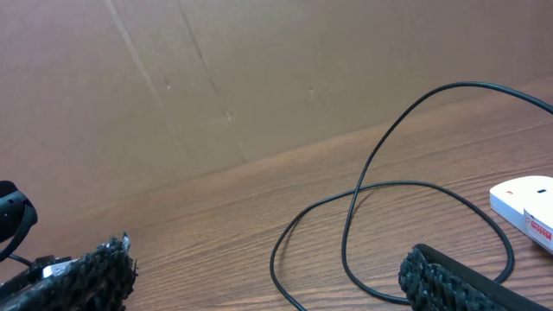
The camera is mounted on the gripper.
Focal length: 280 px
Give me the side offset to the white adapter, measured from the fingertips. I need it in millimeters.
247 millimeters right.
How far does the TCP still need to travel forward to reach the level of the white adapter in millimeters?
166 millimeters.
